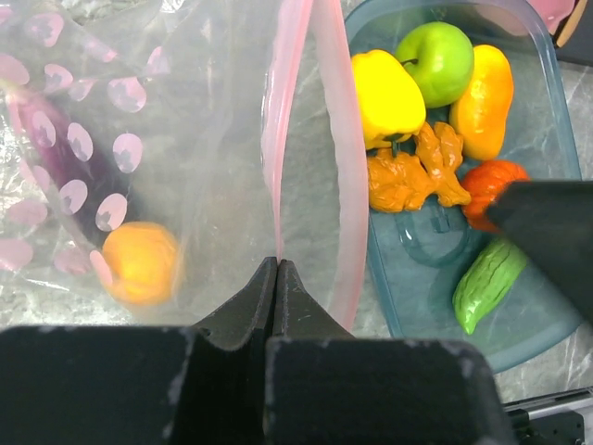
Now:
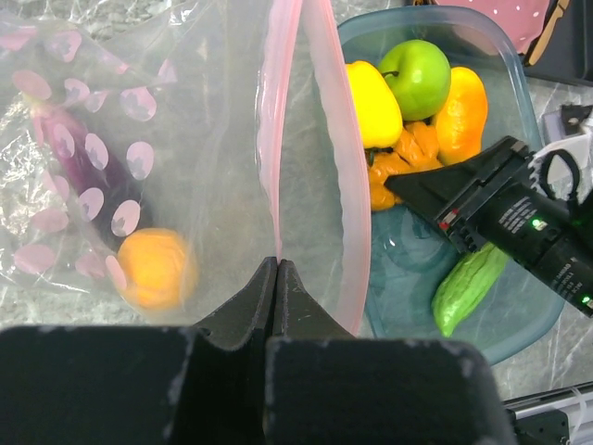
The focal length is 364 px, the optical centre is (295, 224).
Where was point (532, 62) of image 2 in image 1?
[560, 44]
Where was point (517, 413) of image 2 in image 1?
[530, 414]
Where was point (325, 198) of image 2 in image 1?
[334, 189]
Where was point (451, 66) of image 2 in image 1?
[475, 46]
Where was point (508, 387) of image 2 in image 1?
[521, 387]
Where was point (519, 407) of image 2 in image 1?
[532, 407]
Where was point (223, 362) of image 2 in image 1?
on the gripper
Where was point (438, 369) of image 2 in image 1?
on the gripper
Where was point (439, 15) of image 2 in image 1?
out of view
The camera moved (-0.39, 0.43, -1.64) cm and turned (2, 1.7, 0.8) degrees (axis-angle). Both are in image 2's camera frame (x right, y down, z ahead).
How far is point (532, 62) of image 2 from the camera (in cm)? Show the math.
In image 1: (560, 44)
Lens distortion: small
Without the rotation = (560, 44) rotated by (-2, -1.7, -0.8) degrees = (537, 60)
Disparity in x = 537 - 532 = 5 px, too small to triangulate
Depth: about 49.7 cm
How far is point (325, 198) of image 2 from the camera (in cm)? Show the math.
In image 1: (334, 189)
Lens distortion: small
Without the rotation = (334, 189) rotated by (-2, -1.7, -0.8) degrees = (323, 201)
Disparity in y = 201 - 198 = 3 px, too small to triangulate
Depth: about 40.1 cm
